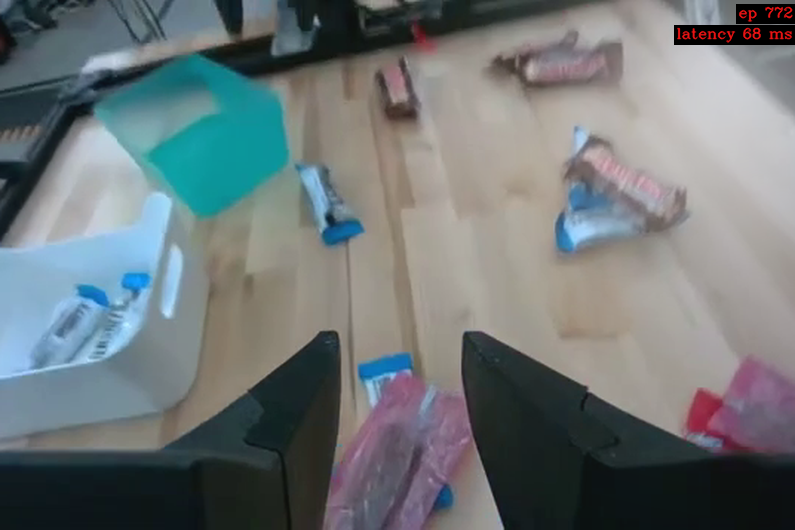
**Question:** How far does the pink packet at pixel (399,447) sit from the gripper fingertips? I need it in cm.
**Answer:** I estimate 17.3 cm.

